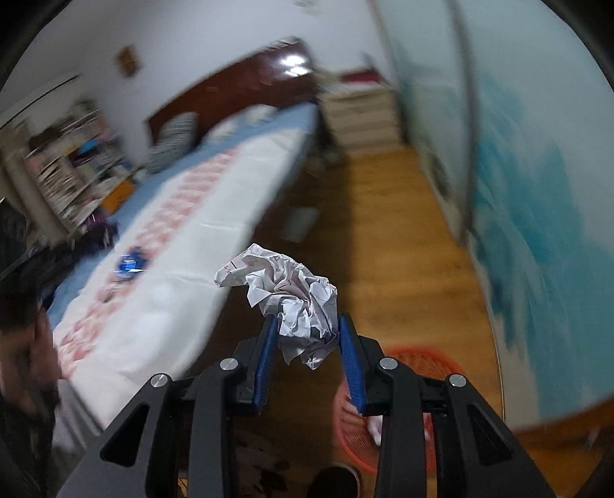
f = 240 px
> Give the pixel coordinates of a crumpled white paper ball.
(291,293)
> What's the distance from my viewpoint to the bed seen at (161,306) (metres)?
0.344
